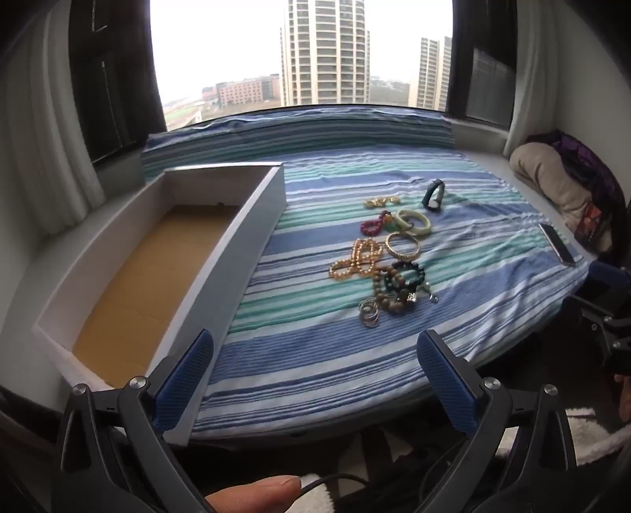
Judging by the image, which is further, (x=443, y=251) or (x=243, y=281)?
(x=443, y=251)

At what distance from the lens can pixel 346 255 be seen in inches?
15.93

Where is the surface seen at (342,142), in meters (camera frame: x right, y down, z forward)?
(0.104, -0.412, 0.768)

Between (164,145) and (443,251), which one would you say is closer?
(443,251)

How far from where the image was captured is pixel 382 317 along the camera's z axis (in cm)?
31.9

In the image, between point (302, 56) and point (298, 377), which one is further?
point (302, 56)

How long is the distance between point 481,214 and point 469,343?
37.4 centimetres

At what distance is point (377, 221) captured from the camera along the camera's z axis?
45.9 cm

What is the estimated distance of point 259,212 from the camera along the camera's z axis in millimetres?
371

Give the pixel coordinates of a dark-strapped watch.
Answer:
(432, 195)

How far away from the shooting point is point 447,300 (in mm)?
330

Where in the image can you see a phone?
[560,246]

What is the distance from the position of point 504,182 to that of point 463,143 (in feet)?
1.062

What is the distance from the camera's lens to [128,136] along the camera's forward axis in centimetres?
66.1

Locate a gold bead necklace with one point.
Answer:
[357,258]

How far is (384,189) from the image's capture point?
0.560 metres

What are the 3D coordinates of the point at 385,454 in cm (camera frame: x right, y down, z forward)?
(10.9, 28.7, 26.7)

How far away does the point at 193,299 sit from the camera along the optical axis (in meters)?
0.226

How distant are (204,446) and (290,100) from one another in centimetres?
103.1

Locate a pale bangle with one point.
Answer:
(414, 222)

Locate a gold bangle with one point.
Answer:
(403, 245)

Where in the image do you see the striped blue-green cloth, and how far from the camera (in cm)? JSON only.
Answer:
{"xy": [454, 315], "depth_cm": 31.0}

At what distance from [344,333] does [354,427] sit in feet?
0.428
